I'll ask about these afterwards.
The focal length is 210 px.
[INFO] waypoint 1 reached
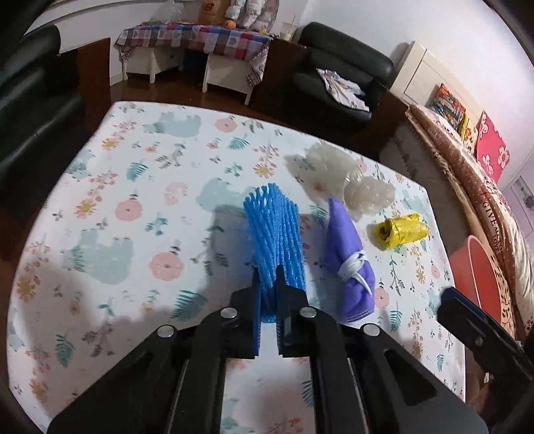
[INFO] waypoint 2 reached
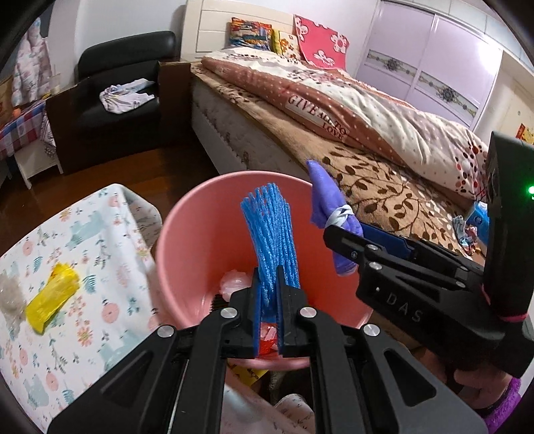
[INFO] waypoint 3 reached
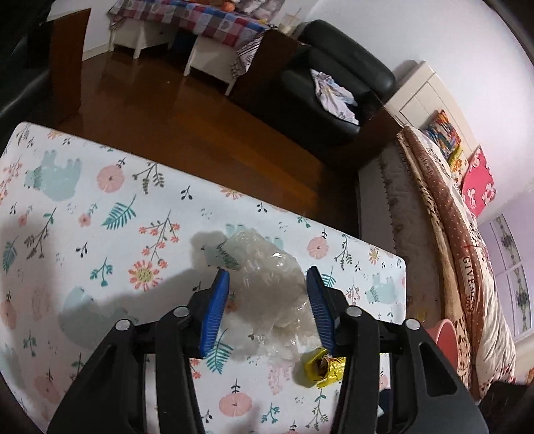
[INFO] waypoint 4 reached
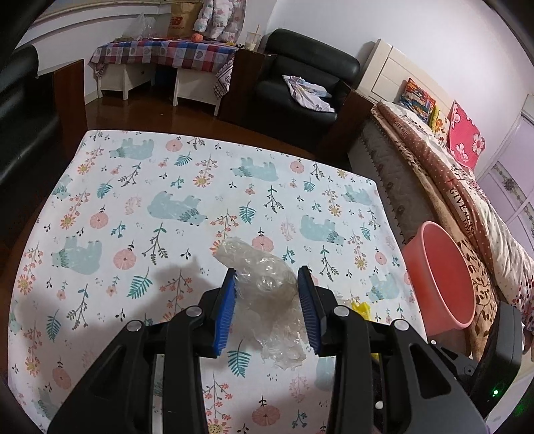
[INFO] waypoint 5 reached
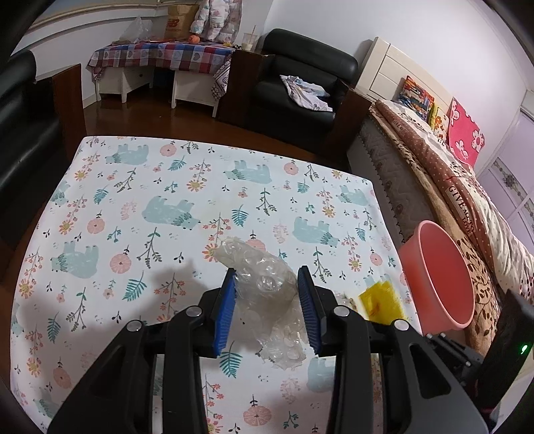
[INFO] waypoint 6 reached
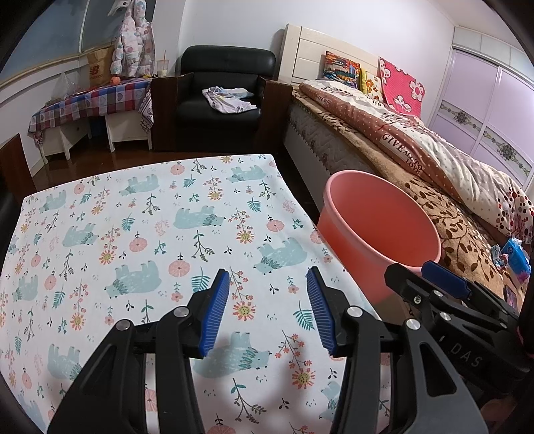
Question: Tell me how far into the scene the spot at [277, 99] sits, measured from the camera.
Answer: Somewhere near 113 centimetres.

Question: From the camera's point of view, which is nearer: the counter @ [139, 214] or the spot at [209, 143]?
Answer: The counter @ [139, 214] is in front.

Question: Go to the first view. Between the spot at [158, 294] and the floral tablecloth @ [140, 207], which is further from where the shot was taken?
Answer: The floral tablecloth @ [140, 207], by depth.

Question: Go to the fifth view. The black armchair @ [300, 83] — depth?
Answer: Roughly 115 centimetres from the viewpoint.

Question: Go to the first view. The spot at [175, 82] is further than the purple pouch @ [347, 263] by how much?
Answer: 113 centimetres farther.

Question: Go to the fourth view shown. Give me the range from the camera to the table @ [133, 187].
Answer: The depth is 20 centimetres.

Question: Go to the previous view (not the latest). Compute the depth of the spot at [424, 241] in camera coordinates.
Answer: That's 34 centimetres.

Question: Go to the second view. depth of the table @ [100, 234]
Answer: The depth is 18 centimetres.

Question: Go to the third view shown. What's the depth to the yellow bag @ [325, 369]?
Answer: Roughly 12 centimetres from the viewpoint.

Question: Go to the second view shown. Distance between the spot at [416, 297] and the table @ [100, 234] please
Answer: Roughly 29 centimetres in a straight line.

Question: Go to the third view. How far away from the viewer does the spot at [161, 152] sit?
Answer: Roughly 74 centimetres.

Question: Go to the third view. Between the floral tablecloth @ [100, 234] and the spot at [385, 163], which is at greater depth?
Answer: The spot at [385, 163], I'd say.

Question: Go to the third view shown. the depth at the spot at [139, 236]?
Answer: The spot at [139, 236] sits about 12 centimetres away.

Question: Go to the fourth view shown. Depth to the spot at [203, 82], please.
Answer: Roughly 112 centimetres from the viewpoint.

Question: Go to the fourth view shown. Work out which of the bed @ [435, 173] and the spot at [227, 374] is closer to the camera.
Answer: The spot at [227, 374] is nearer.

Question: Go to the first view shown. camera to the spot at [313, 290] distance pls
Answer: Roughly 15 centimetres.

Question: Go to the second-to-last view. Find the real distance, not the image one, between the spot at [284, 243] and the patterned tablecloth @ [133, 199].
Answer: 18 centimetres or so.

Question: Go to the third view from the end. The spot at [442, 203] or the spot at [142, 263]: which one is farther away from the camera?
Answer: The spot at [442, 203], it's more distant.

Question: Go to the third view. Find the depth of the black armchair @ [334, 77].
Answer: Roughly 111 centimetres from the viewpoint.

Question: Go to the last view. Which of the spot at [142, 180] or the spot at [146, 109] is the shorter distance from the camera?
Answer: It's the spot at [142, 180].

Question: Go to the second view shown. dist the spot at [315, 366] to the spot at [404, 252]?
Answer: approx 13 centimetres

